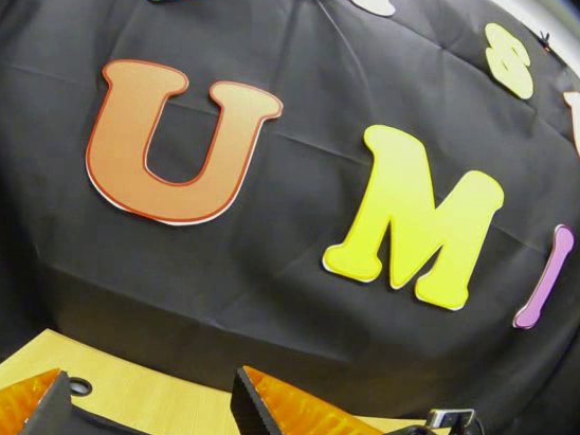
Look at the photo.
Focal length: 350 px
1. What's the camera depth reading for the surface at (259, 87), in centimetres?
57.1 centimeters
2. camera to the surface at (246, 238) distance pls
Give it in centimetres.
56.4 centimeters
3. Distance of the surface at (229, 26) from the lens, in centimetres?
57.3 centimeters
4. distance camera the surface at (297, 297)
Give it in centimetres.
58.7 centimeters
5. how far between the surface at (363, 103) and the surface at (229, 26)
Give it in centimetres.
30.3 centimeters
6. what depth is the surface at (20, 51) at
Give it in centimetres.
43.7 centimeters
